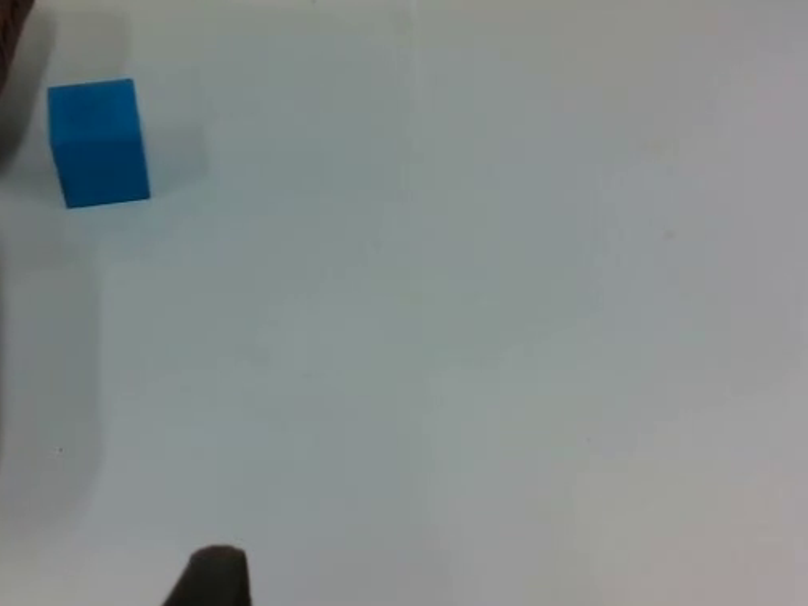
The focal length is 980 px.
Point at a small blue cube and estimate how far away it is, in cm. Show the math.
Pixel: (92, 116)
Opposite edges: (89, 82), (104, 203)
Apparent size = √((104 − 89)² + (203 − 82)²) = 122 px
True size ≈ 6.8 cm
Depth = focal length × true size / apparent size = 980 × 6.8 / 122 = 54.6 cm
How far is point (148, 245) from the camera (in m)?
0.55
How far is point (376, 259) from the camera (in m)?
0.54
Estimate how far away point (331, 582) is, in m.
0.41
